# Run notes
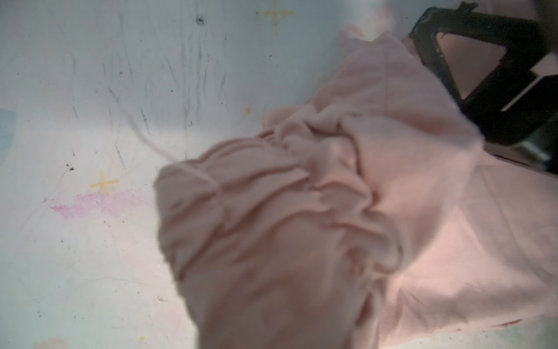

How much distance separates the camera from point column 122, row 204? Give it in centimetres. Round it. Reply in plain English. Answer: Seen from the camera, point column 122, row 204 lies at a depth of 17 centimeters.
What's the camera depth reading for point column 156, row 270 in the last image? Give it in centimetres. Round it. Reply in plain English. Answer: From the lens, point column 156, row 270 in the last image is about 19 centimeters away.
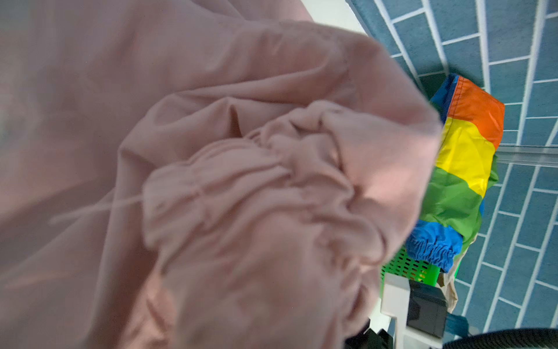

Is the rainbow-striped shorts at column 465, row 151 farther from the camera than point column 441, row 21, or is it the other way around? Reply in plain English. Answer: When the rainbow-striped shorts at column 465, row 151 and point column 441, row 21 are compared by camera distance, the farther is the rainbow-striped shorts at column 465, row 151.
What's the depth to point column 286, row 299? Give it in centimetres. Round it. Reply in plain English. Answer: The scene depth at point column 286, row 299 is 7 centimeters.
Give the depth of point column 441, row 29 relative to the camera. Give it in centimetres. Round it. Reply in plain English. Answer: By my estimate, point column 441, row 29 is 23 centimeters from the camera.
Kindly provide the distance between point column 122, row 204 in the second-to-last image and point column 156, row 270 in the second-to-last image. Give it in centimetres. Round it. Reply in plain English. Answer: The distance separating point column 122, row 204 in the second-to-last image and point column 156, row 270 in the second-to-last image is roughly 6 centimeters.
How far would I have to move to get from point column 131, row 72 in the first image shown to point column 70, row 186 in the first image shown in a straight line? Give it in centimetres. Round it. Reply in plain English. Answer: Between point column 131, row 72 in the first image shown and point column 70, row 186 in the first image shown, the distance is 10 centimeters.
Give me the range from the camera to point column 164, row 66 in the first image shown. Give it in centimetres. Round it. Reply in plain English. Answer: Point column 164, row 66 in the first image shown sits 16 centimeters from the camera.
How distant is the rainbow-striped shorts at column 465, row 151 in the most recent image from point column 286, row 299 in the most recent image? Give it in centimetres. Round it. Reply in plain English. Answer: Between point column 286, row 299 in the most recent image and the rainbow-striped shorts at column 465, row 151 in the most recent image, the distance is 34 centimeters.
